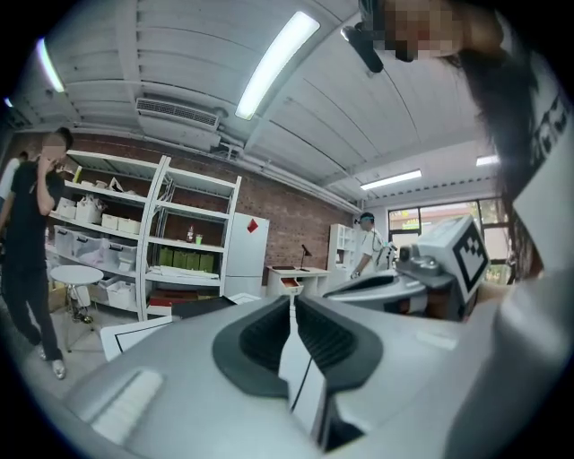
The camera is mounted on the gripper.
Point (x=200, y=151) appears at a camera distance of 188.4cm.
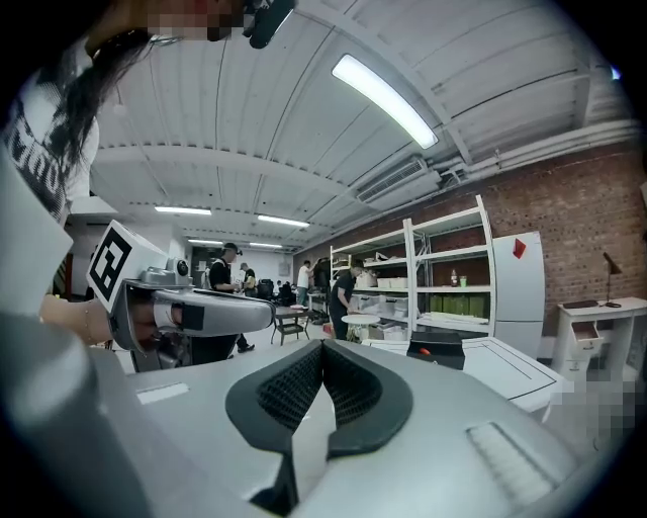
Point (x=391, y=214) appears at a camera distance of 305.0cm.
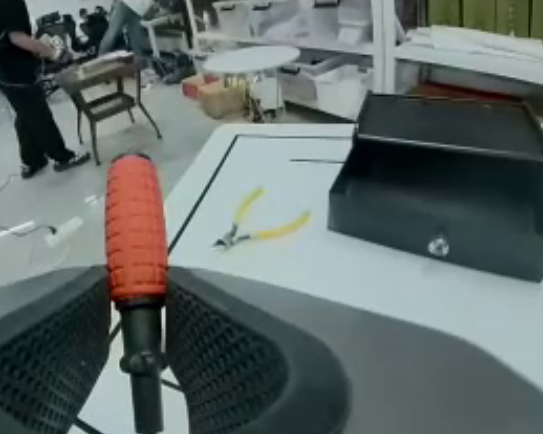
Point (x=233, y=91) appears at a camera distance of 257.4cm.
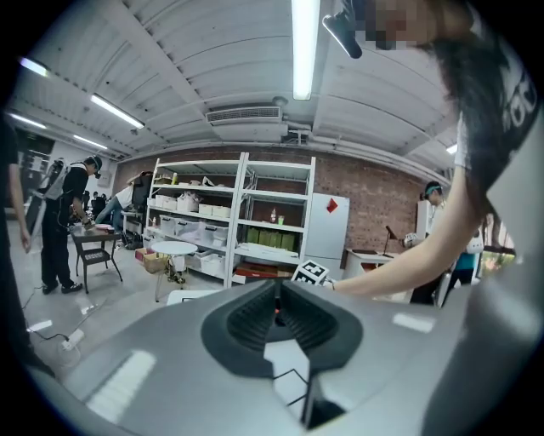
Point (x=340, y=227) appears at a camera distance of 164.8cm.
